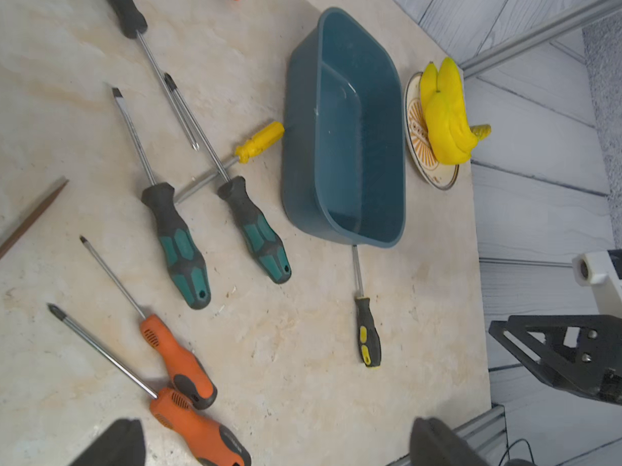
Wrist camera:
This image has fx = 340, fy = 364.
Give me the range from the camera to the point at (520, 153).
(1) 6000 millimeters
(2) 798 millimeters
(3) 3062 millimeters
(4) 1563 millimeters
2
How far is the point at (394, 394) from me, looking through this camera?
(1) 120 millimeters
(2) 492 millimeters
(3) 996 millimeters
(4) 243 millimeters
2
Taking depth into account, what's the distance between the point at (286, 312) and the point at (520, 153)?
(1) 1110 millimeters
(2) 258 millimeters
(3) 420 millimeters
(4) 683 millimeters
4
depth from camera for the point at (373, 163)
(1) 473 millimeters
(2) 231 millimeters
1
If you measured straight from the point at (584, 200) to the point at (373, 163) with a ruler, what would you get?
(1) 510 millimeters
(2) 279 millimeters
1
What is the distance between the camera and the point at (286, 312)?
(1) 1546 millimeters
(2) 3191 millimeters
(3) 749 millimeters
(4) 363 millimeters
4
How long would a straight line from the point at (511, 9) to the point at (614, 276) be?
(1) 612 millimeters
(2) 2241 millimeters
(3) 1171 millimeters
1
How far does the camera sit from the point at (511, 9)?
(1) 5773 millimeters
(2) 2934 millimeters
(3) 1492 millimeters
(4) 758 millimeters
4
